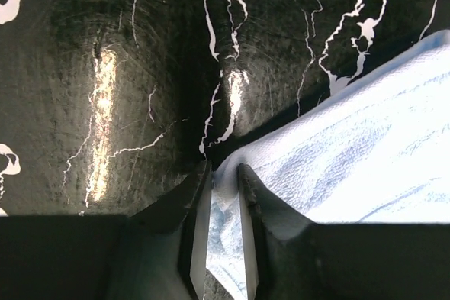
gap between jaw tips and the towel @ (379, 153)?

About 3.2 inches.

